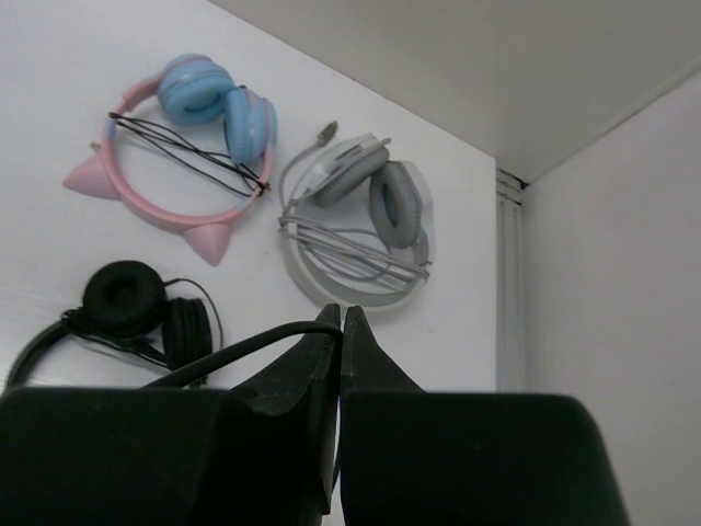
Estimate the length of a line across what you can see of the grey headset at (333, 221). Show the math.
True span ≈ 18.8 cm
Edges: (279, 221), (432, 221)
Apparent span = 432 − 279 = 153 px
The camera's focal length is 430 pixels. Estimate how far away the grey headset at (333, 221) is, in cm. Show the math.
Depth = focal length × true span / apparent span = 430 × 18.8 / 153 = 52.8 cm
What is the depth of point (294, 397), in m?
0.071
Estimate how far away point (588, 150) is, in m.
0.727
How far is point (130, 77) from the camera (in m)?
0.510
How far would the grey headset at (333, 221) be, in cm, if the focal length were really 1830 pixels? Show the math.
Depth = focal length × true span / apparent span = 1830 × 18.8 / 153 = 224.9 cm
